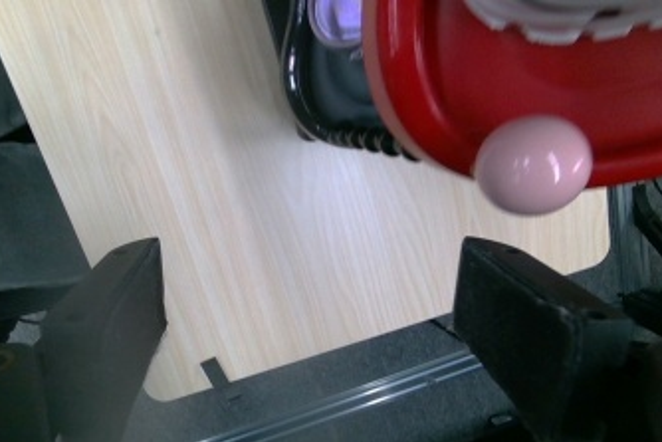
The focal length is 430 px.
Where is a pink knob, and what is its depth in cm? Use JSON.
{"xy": [534, 165], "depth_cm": 12.6}
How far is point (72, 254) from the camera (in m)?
0.554
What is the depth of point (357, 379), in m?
1.306
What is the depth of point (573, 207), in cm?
50.5
